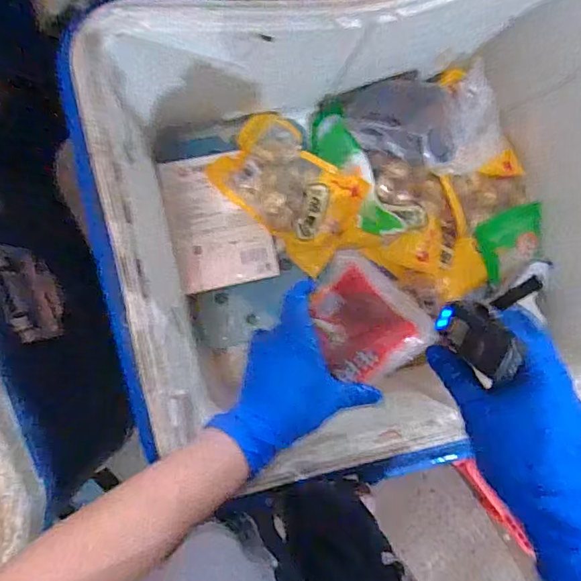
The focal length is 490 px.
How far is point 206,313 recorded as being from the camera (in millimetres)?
747

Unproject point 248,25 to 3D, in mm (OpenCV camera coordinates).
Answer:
(-44, -278, 515)

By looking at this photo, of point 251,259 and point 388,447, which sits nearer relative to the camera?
point 388,447

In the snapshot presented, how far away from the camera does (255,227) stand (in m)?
0.725

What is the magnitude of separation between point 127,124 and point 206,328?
33.9cm

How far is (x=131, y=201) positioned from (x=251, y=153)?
27.5 centimetres

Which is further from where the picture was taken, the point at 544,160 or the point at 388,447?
the point at 544,160

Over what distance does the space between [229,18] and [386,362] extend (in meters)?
0.386

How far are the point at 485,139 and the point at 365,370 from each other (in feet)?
1.421

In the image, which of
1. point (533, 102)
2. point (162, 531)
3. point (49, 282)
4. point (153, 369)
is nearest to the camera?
point (162, 531)

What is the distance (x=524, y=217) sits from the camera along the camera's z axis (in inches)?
29.35

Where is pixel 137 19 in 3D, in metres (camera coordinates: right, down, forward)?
(-0.151, -0.268, 0.484)

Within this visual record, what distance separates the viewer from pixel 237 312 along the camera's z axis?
75.7cm

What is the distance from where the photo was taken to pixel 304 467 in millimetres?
465

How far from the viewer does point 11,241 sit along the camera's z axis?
0.588 meters

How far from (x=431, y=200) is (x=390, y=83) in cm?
17.7

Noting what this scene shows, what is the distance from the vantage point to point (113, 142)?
1.579ft

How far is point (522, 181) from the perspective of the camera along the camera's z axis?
2.444 ft

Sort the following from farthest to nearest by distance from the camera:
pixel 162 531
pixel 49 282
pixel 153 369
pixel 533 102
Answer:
pixel 533 102 > pixel 49 282 > pixel 153 369 > pixel 162 531

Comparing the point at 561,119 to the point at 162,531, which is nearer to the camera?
the point at 162,531

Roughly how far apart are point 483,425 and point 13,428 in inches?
15.82

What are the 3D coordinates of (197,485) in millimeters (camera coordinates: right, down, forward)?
(-69, 144, 363)

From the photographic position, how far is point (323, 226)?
2.463 ft
